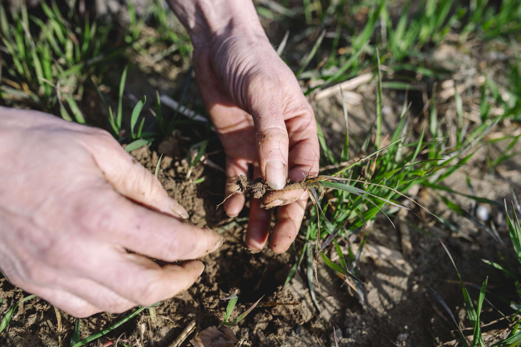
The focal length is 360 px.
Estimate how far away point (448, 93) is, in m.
0.343
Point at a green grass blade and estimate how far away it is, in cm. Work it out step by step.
Pixel: (379, 103)
Edges: (377, 48), (379, 147)
Size in the image = √((379 - 377)² + (147 - 48)²) = 99 px
Actual size ≈ 7.1 cm
Depth = focal length · actual size / size in the image = 360 · 7.1 / 99 = 25.8 cm
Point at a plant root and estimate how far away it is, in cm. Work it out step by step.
Pixel: (261, 186)
Edges: (218, 205), (305, 183)
Size in the image = √((305 - 218)² + (205 - 183)²) = 90 px
Actual size ≈ 5.2 cm
Depth = focal length · actual size / size in the image = 360 · 5.2 / 90 = 20.8 cm
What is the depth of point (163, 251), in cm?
16.6
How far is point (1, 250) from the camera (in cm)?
16.4
